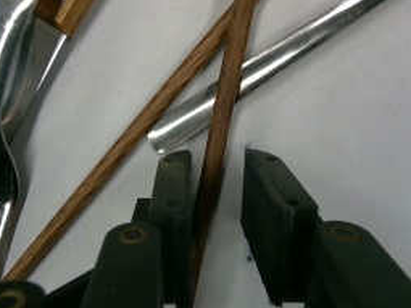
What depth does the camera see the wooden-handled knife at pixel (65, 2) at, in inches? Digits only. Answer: 3.9
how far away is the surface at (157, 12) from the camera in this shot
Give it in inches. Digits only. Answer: 4.3
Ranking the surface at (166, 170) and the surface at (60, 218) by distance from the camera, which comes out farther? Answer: surface at (60, 218)
